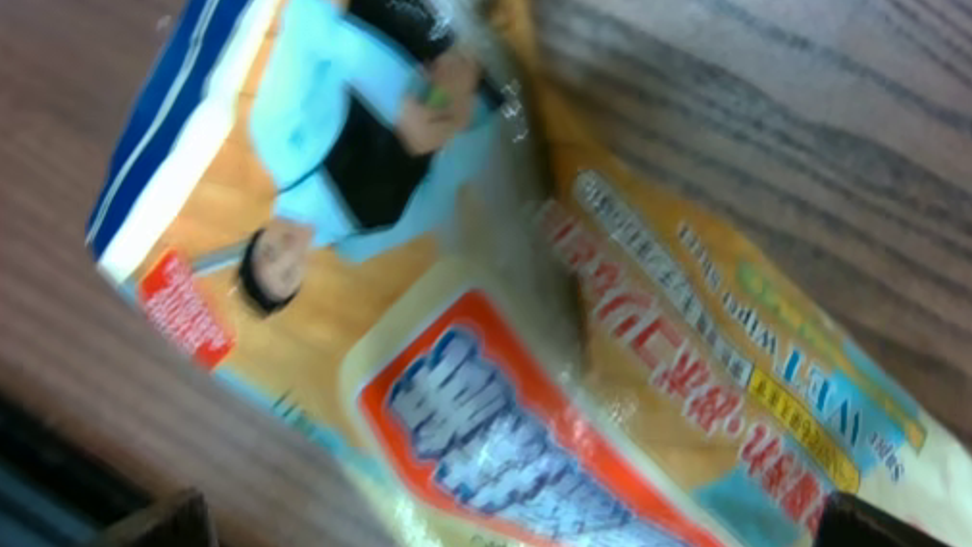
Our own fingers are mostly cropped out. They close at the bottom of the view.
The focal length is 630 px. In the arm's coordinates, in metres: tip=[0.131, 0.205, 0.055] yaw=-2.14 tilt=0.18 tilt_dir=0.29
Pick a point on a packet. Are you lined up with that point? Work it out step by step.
Packet: pixel (557, 415)
Spot straight below the gripper: (535, 413)
Offset right in the image ≈ 0.005 m
Offset up in the image ≈ 0.000 m
Image right, in the arm's axes = (cos(yaw), sin(yaw)) = (cos(-2.14), sin(-2.14)) = (-0.539, -0.842)
Image up, in the arm's axes = (-sin(yaw), cos(yaw)) = (0.842, -0.539)
Move = offset right × image right + offset up × image up = 0.005 × (-0.539, -0.842) + 0.000 × (0.842, -0.539) = (-0.003, -0.004) m
New position = tip + move = (0.131, 0.205) + (-0.003, -0.004) = (0.128, 0.201) m
Distance to move = √((-0.003)² + (-0.004)²) = 0.005 m
Lined up (within 0.02 m)? 0.005 < 0.02, so yes
